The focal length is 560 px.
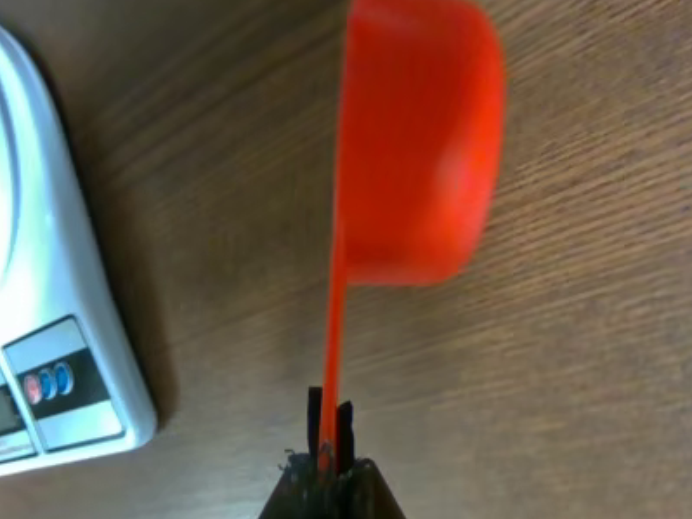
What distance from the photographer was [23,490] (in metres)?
0.311

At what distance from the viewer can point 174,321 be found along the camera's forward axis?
9.15 inches

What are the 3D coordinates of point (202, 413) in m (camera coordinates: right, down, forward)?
(-0.059, 0.064, 0.229)

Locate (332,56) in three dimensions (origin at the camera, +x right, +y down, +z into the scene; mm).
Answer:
(-4, -65, 182)

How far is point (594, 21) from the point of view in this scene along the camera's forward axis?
143 millimetres

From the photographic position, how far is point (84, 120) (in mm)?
251

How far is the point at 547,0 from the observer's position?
0.485 feet

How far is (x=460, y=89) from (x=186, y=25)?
0.158m

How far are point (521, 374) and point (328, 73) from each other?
4.35 inches

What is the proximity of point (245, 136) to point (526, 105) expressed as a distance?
9.9 centimetres

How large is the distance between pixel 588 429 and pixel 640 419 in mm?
13

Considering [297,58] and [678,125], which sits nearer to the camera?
[678,125]

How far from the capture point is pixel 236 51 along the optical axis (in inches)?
7.97

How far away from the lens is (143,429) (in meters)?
0.232

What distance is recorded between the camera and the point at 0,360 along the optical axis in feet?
0.877

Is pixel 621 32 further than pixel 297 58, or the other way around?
pixel 297 58

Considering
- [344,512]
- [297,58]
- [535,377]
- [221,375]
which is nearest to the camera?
[344,512]
